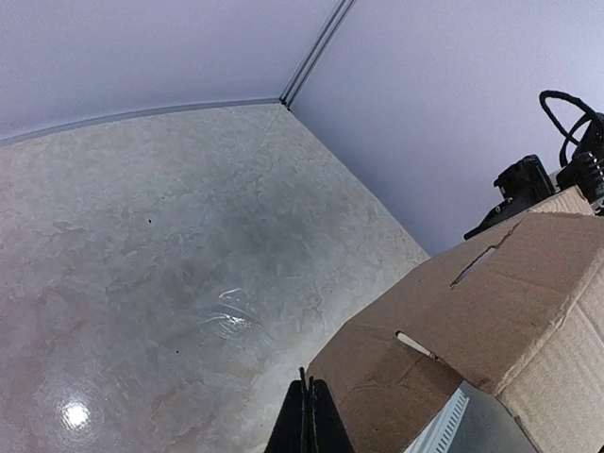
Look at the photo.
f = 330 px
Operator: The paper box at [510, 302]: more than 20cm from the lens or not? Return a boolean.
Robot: False
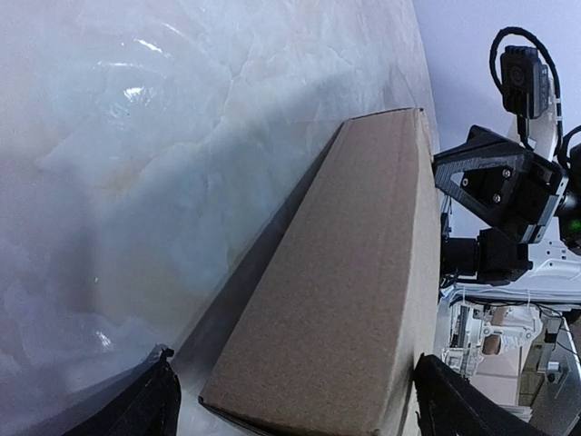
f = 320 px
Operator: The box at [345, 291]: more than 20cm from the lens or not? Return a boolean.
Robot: False
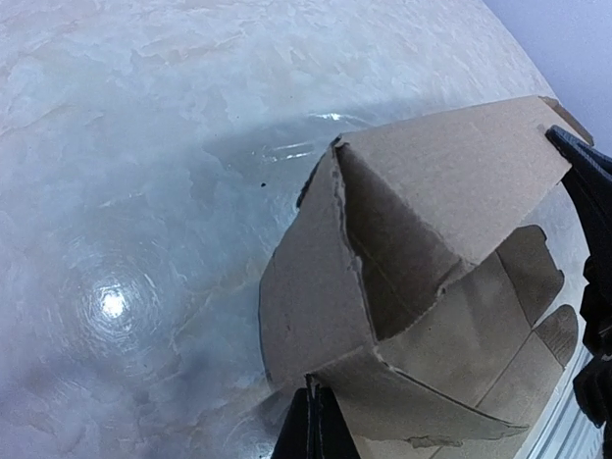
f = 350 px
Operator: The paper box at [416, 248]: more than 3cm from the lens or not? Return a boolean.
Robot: True
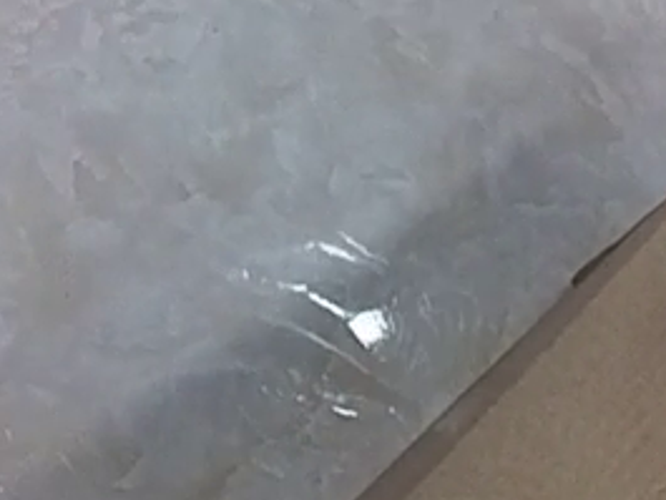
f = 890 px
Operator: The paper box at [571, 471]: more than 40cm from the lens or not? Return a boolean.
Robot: False
